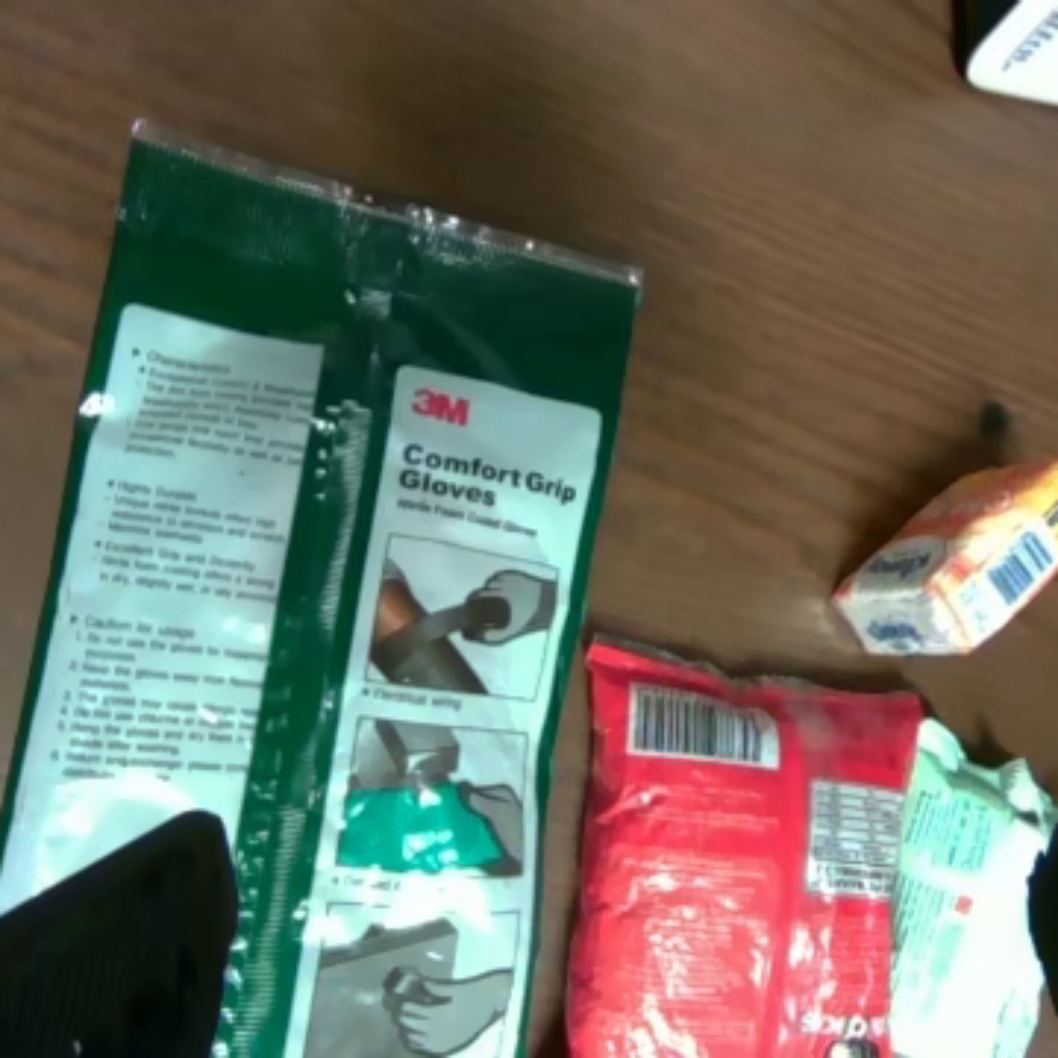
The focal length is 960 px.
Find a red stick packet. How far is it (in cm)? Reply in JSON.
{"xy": [742, 841], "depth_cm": 26.3}
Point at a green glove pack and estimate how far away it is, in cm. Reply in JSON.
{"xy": [348, 401], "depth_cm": 25.4}
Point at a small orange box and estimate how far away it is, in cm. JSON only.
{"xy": [977, 553], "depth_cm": 27.7}
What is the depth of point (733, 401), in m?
0.312
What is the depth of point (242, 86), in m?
0.263
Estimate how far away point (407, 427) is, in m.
0.258
